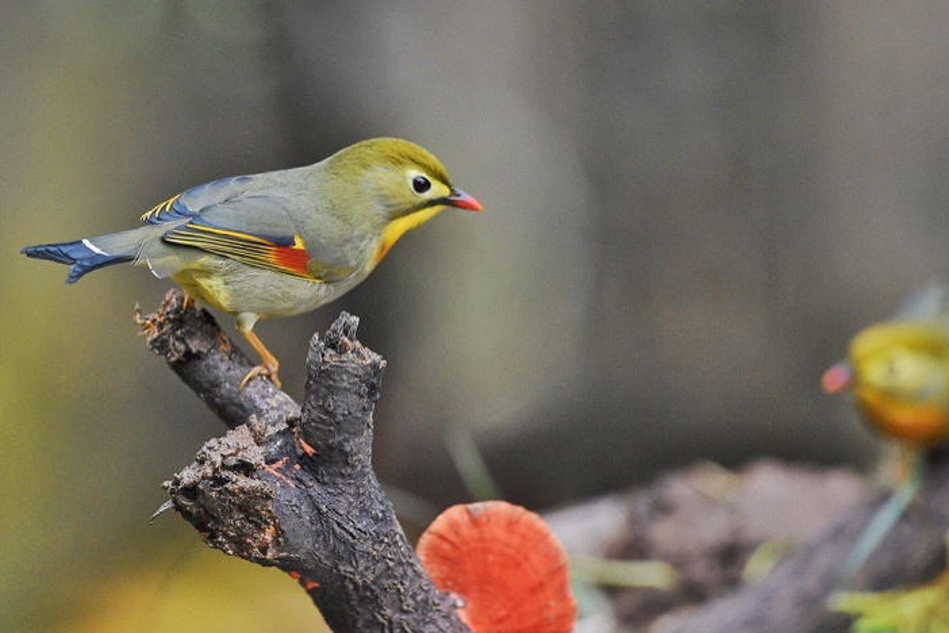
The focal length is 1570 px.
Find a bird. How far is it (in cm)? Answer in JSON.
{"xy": [277, 236], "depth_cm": 49.2}
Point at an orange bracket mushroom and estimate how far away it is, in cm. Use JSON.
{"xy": [502, 574], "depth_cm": 50.7}
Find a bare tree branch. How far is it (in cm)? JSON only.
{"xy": [303, 480], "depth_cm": 44.9}
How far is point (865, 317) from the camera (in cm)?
74.9
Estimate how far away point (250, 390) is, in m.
0.485
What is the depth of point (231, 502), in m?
0.425
